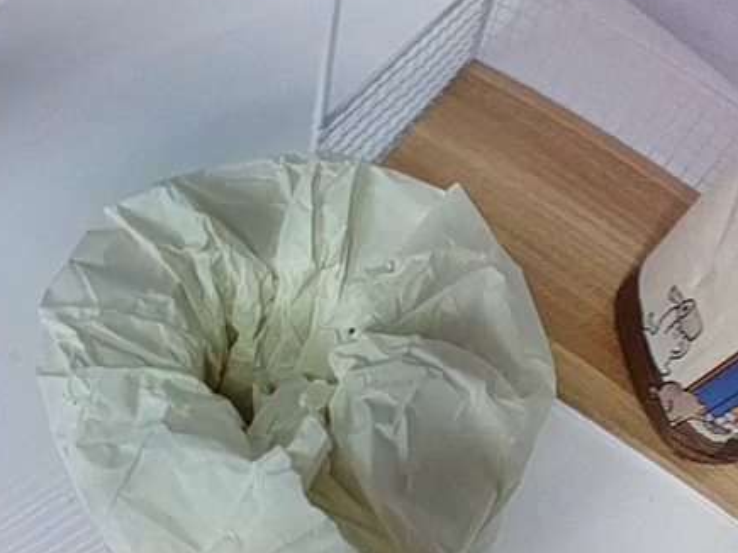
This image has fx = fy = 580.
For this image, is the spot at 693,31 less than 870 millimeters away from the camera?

Yes

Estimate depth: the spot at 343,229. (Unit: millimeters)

Roughly 121 millimeters

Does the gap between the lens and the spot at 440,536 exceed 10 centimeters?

No

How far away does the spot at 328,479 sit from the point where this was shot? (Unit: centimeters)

Roughly 7.8 centimeters

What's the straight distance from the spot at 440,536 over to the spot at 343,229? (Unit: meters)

Roughly 0.067 meters

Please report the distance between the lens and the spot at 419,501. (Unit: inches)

Roughly 3.1 inches

